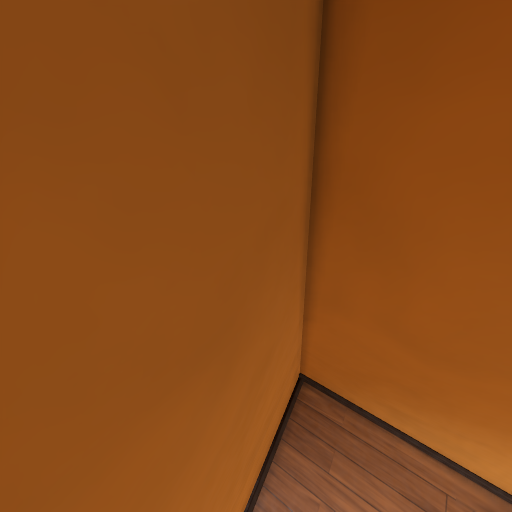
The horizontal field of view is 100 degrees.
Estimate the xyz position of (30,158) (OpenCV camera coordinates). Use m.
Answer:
(-0.073, -0.032, 0.069)

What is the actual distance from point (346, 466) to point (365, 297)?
5.416 ft

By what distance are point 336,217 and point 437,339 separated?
0.39 meters

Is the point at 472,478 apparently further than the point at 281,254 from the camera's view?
Yes

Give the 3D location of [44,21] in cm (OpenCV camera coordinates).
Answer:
(-6.2, -6.9, 6.3)

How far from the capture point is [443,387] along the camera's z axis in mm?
641

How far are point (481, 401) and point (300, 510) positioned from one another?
1.47 metres

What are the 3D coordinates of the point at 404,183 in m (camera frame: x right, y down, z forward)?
(0.190, -0.093, 0.273)

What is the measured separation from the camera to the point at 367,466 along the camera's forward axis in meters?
1.42

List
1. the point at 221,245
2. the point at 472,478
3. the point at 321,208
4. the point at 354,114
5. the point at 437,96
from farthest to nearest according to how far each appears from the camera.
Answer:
the point at 472,478
the point at 321,208
the point at 354,114
the point at 437,96
the point at 221,245

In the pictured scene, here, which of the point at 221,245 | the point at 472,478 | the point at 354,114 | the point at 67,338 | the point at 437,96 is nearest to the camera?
the point at 67,338

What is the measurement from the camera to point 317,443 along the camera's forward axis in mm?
1523

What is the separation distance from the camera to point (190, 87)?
109mm

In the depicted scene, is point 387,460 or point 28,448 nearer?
point 28,448

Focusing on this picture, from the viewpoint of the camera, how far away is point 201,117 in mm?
121

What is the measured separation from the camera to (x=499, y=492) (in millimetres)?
1200

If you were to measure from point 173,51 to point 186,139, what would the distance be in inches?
1.39

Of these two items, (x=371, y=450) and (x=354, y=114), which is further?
(x=371, y=450)

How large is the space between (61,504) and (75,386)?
0.08 meters

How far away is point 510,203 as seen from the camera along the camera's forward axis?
234 mm

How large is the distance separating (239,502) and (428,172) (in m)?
1.44

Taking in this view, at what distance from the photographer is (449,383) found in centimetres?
60.4

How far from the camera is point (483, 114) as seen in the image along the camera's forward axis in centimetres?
19.6
